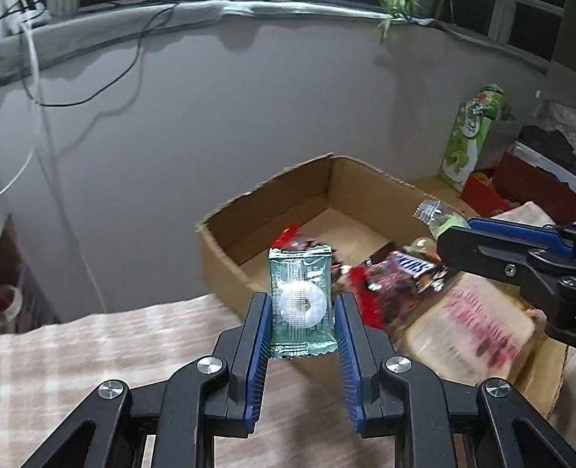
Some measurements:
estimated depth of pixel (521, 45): 1.46 m
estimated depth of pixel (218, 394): 0.07 m
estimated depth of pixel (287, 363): 0.22 m
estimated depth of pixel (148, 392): 0.07 m
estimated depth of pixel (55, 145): 0.46 m
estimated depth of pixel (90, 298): 0.70 m
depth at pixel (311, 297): 0.12 m
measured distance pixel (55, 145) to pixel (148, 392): 0.58 m
